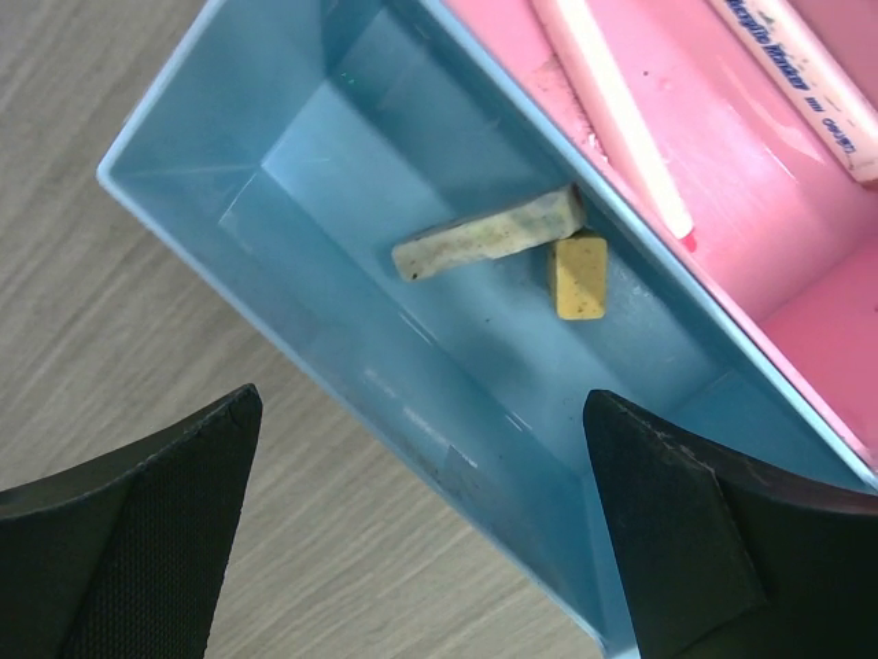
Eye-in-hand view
Operator: What distance is the pink bin at (768, 262) from the camera at?
1. 17 cm
2. 33 cm
Robot: 1
Operator: Camera view: the pink bin at (768, 262) left or right of the gripper?
1. left
2. right
Robot: 2
